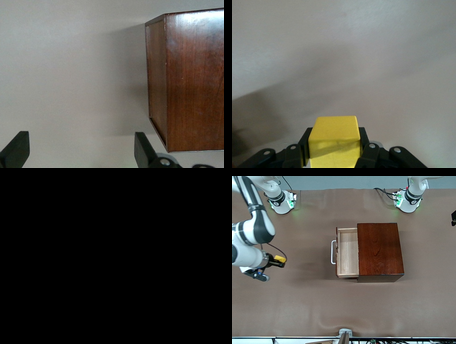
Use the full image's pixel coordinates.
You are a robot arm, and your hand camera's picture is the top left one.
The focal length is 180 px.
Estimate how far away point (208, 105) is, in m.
0.42
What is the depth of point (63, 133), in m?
0.69
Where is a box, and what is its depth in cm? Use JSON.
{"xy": [196, 79], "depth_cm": 41.7}
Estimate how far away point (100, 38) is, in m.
0.62
